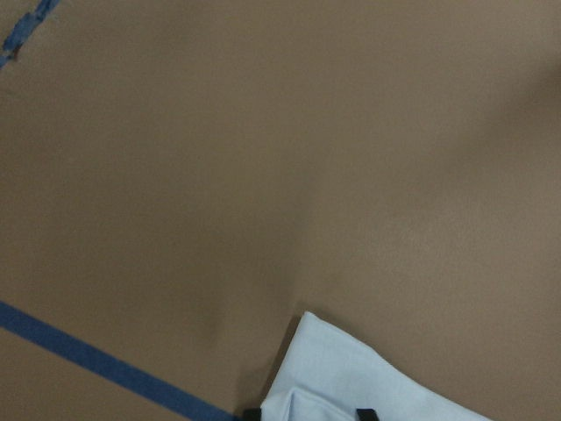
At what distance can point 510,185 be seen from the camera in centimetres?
28.2

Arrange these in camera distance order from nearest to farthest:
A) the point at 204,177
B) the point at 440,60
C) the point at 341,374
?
the point at 341,374 → the point at 204,177 → the point at 440,60

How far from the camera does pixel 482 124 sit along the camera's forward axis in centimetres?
29.2

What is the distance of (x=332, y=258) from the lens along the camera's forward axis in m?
0.238

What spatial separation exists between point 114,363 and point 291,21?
0.239 m

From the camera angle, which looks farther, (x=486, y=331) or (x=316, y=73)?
(x=316, y=73)

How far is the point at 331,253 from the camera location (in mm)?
239

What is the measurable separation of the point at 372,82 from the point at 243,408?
220mm

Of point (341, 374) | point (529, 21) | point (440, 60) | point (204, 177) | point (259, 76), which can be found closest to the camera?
point (341, 374)

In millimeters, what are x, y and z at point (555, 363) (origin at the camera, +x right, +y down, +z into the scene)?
(171, 94, 252)

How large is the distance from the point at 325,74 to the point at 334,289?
0.469 ft

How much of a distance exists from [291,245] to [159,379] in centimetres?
9.8

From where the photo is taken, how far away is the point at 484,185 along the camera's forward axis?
0.277m

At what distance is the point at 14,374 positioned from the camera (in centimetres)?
19.0

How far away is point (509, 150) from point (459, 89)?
0.186 ft

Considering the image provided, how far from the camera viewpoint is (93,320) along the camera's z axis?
0.203m

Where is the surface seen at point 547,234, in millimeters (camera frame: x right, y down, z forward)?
(182, 15, 278)

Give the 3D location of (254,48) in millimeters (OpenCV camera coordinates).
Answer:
(-17, -108, 268)

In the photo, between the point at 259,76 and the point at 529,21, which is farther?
the point at 529,21

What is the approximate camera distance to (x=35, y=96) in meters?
0.227

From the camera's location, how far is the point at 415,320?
238mm

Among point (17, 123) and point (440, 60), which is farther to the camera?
point (440, 60)

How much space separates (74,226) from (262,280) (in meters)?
0.103
